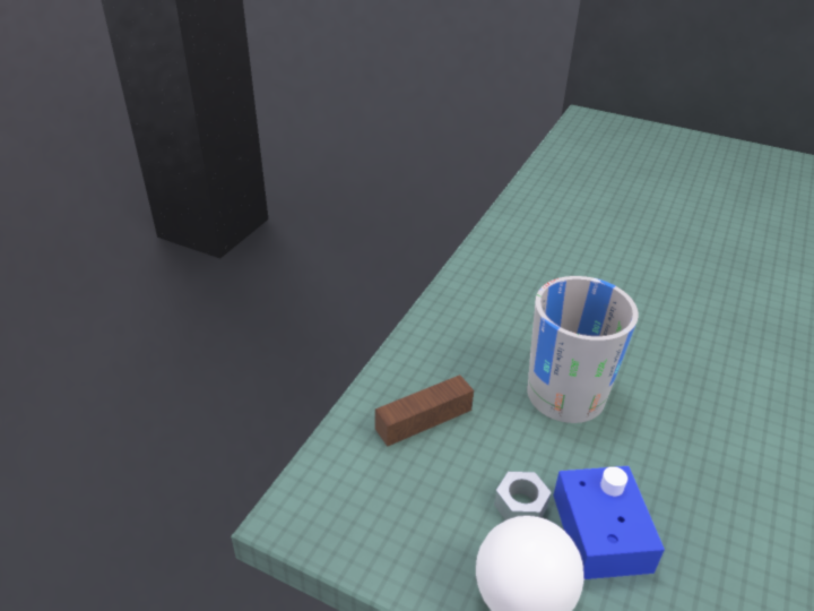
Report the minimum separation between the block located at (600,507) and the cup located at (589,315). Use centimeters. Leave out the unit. 6.2
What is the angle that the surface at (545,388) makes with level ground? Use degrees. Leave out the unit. 86
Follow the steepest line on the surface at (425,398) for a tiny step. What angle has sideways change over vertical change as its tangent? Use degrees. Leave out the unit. 90
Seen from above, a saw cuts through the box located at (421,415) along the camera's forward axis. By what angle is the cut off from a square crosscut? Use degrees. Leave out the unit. 30
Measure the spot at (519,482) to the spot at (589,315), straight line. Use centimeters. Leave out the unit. 15.0
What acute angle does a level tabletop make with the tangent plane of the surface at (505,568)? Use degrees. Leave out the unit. 43
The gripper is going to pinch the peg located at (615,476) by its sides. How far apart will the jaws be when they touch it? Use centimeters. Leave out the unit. 1.5
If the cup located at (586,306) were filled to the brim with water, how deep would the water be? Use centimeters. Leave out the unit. 8.7
